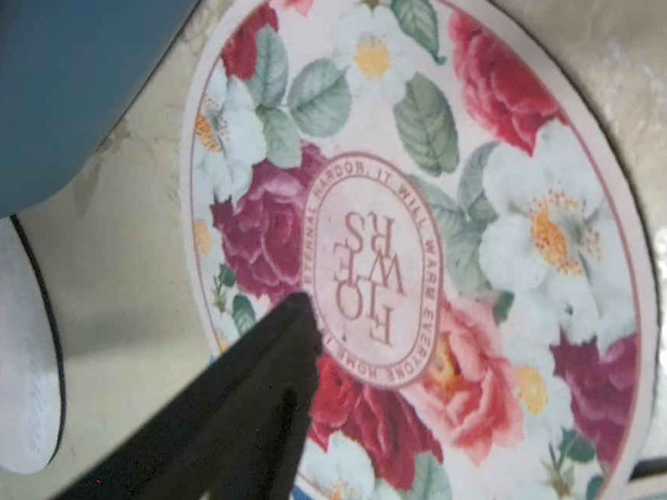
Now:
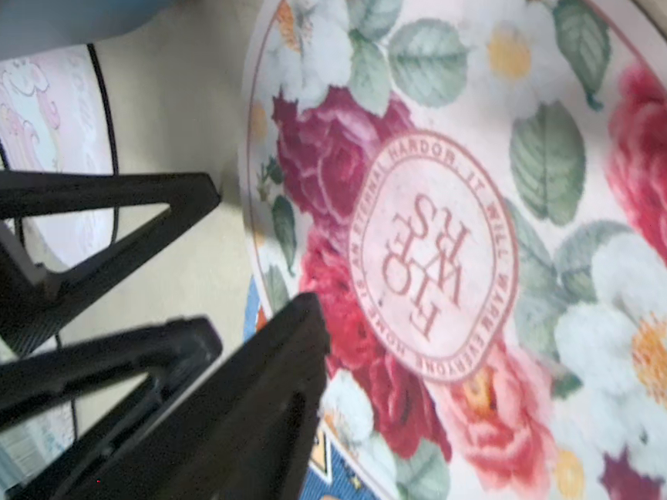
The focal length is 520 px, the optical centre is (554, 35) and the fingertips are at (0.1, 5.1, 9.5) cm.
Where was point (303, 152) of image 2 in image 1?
[246, 240]
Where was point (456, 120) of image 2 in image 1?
[354, 134]
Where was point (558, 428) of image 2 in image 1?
[510, 350]
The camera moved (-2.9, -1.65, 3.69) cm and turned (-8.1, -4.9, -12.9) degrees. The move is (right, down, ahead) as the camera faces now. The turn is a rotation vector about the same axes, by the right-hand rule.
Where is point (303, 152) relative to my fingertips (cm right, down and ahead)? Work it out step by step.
Same point in image 1: (246, 240)
Lens distortion: small, but non-square pixels can throw off triangulation
Depth ≈ 17.3 cm
Right of the camera ≈ -8.4 cm
Down from the camera ≈ 3.6 cm
Offset = (right, down, depth) − fingertips = (-8.4, 3.6, 17.3) − (0.1, 5.1, 9.5) = (-8.5, -1.5, 7.8) cm
Would the fingertips close on that exact spot? no
